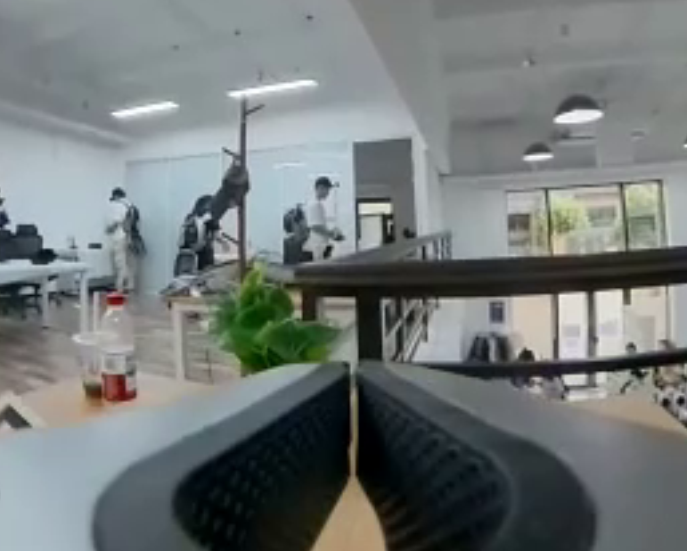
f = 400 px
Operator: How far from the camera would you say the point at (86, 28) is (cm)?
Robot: 411 cm.
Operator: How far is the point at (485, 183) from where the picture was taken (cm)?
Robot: 742 cm.
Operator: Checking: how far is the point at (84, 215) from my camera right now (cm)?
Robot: 629 cm.
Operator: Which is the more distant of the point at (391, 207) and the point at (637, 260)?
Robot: The point at (391, 207).
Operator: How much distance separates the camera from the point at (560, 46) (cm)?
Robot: 481 cm.
